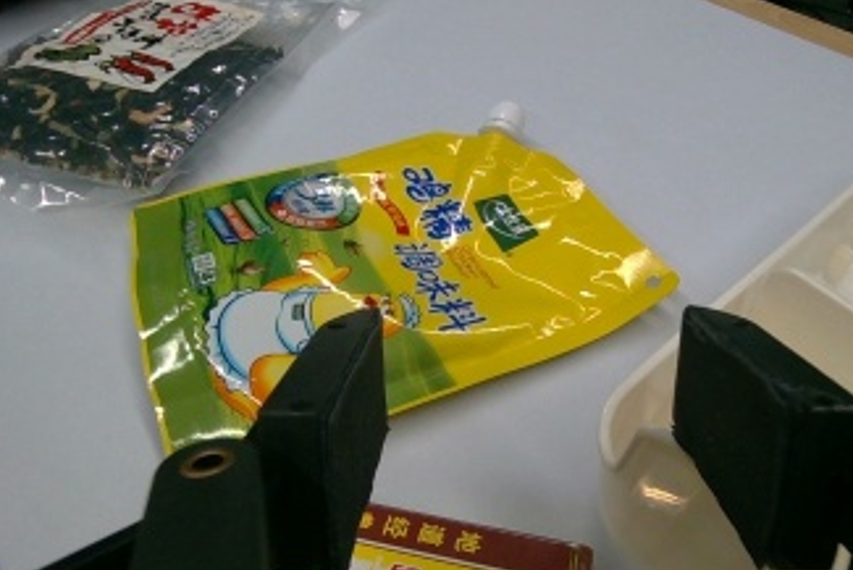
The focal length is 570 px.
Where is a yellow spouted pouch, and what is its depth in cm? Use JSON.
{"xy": [447, 229], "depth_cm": 26.4}
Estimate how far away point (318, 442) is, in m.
0.068
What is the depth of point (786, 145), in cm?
31.3
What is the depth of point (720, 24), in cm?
39.8
